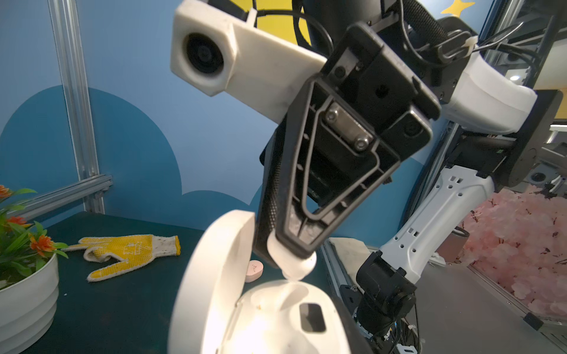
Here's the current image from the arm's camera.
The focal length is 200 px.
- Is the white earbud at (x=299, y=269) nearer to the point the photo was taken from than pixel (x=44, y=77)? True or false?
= True
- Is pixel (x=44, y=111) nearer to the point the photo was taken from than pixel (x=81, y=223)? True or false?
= True
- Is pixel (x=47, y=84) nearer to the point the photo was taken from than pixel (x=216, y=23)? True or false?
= False
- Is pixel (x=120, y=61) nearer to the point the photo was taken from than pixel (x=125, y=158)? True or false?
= True
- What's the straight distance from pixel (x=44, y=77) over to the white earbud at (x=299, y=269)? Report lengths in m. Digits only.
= 0.696
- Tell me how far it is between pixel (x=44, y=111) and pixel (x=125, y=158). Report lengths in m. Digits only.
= 0.170
